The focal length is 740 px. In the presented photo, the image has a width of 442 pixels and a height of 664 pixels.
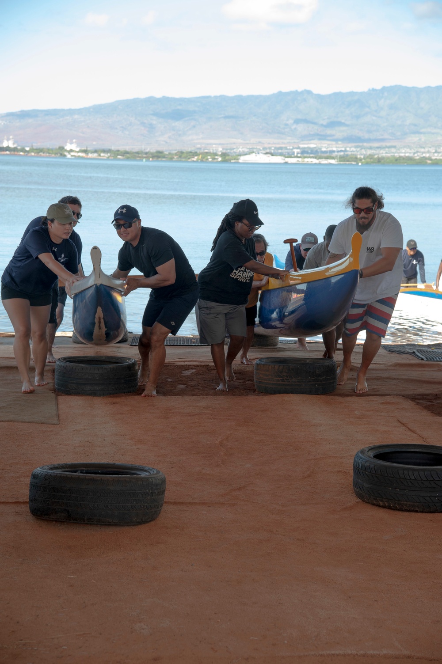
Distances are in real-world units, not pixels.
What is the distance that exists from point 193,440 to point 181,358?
378 cm

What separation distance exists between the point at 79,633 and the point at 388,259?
4836 mm

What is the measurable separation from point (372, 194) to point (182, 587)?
4563mm

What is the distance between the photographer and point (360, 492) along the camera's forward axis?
4.66 m

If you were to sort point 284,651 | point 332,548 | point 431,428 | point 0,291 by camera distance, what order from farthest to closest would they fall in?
point 0,291, point 431,428, point 332,548, point 284,651

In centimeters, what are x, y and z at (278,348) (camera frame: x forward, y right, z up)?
(1089, 84, -25)

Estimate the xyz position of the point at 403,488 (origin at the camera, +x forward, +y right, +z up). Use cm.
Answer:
(448, 110, -95)

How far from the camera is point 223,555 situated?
3785 millimetres

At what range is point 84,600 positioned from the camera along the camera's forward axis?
323 cm

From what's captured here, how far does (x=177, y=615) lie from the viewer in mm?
3133

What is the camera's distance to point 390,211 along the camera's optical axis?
51.4 m

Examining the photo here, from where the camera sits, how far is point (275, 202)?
183 feet

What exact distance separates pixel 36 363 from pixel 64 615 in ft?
15.8

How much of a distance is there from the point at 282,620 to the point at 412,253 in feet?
46.6

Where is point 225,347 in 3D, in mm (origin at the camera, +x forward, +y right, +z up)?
(10312, 65, -215)

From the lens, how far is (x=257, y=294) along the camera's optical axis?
29.1ft

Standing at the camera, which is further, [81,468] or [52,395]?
[52,395]

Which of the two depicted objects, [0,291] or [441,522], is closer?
[441,522]

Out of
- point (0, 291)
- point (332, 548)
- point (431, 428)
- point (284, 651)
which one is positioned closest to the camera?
point (284, 651)

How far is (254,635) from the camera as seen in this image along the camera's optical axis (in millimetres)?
3000

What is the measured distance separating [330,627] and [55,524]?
1719mm

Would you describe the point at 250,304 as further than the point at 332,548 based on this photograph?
Yes

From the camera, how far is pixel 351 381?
328 inches
